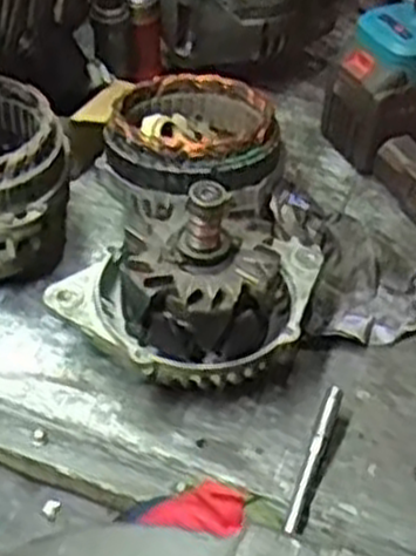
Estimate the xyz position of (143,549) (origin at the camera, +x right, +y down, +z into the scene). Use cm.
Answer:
(-2.1, 8.9, 30.3)

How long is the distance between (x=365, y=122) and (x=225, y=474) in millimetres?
359

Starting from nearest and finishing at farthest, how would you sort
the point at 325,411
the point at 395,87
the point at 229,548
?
the point at 229,548 → the point at 325,411 → the point at 395,87

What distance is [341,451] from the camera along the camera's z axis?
615 millimetres

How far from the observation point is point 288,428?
63.1cm

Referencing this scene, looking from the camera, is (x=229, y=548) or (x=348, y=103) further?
(x=348, y=103)

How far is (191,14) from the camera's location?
827 millimetres

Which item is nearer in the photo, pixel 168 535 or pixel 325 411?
pixel 168 535

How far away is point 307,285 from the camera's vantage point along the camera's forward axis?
2.139 feet

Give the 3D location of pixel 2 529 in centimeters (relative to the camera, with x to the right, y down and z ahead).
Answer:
(-13.3, 16.3, 60.1)

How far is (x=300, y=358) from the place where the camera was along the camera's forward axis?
2.208ft

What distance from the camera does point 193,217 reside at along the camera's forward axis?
0.588 m

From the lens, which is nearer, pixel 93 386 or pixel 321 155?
pixel 93 386

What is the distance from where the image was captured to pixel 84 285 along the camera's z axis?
631 mm

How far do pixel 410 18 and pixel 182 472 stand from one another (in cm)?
44.0

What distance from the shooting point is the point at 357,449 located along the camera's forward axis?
0.619 metres

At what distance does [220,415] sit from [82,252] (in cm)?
19.7

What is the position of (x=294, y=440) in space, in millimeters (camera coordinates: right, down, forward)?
(58, 109, 622)

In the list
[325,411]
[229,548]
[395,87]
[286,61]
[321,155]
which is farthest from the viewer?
[286,61]

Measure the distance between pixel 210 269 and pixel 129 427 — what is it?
0.123 meters

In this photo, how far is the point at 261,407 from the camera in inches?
25.39

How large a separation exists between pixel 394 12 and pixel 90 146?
29.1cm

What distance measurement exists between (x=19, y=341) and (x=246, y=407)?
17.2 centimetres
